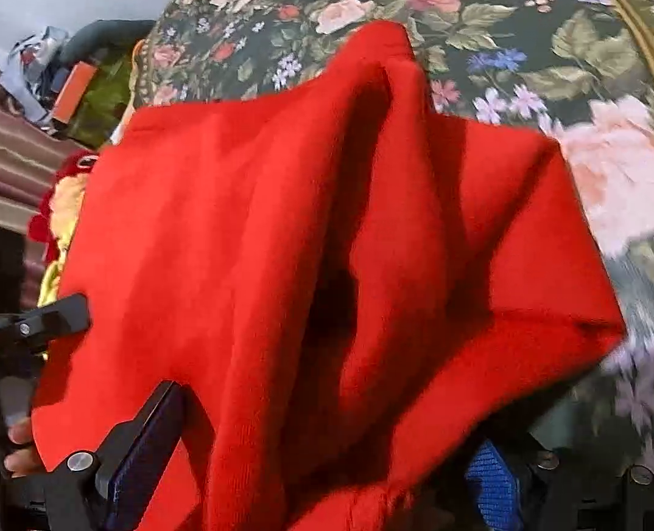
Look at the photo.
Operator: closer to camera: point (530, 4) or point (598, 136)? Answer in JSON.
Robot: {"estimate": "point (598, 136)"}
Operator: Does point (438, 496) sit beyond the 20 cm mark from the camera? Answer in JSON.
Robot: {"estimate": false}
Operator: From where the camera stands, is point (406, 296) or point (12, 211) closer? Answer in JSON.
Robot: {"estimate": "point (406, 296)"}
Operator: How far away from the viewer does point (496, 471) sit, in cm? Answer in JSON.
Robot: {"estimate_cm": 7}
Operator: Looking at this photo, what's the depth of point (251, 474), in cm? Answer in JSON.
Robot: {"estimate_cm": 8}
